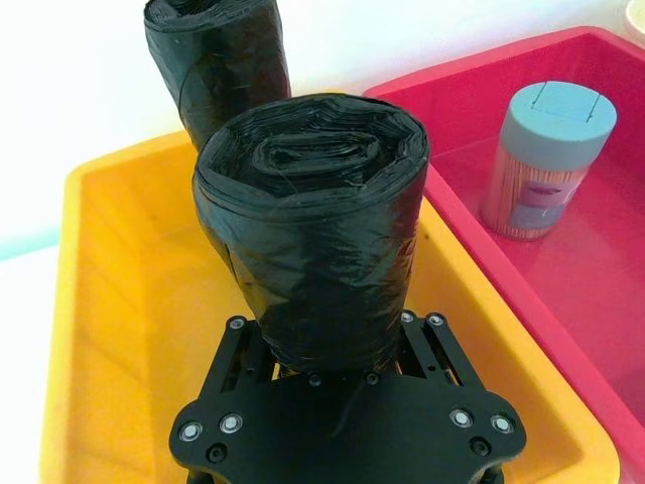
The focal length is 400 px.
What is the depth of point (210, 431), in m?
0.10
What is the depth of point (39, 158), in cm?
26.0
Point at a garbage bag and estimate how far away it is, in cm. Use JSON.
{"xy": [311, 231], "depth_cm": 7.9}
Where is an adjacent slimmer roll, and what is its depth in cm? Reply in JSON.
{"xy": [216, 61], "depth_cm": 13.2}
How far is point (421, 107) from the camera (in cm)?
27.2
